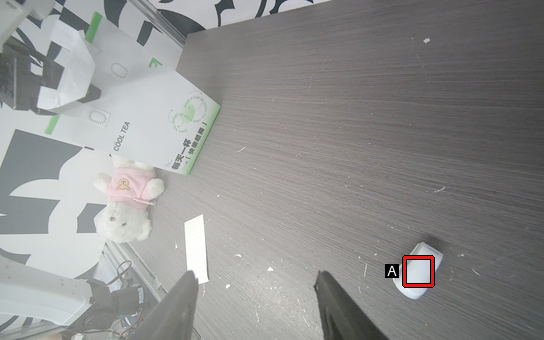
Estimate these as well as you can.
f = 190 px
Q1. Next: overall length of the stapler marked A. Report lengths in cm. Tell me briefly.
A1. Estimated 6 cm.

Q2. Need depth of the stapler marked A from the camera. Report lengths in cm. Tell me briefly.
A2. 21 cm from the camera.

